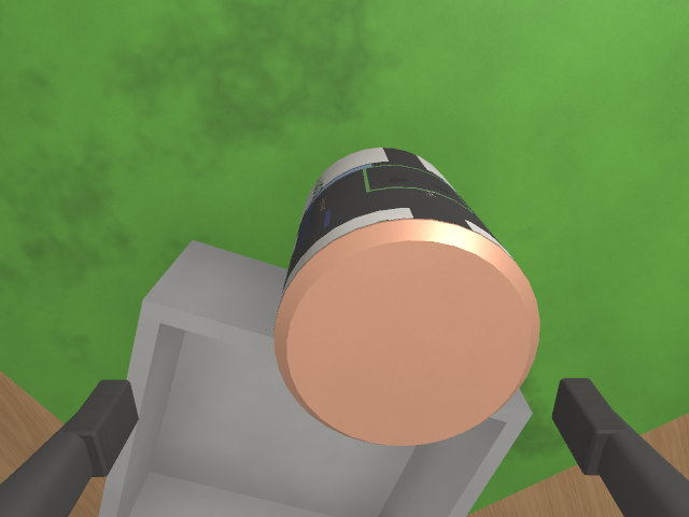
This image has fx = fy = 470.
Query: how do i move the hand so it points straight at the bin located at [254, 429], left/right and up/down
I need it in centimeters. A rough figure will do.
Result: left: 5 centimeters; down: 13 centimeters
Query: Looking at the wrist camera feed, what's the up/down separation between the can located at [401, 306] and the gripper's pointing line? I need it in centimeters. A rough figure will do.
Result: up: 1 centimeter
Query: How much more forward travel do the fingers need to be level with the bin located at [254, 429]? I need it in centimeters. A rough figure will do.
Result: 13 centimeters
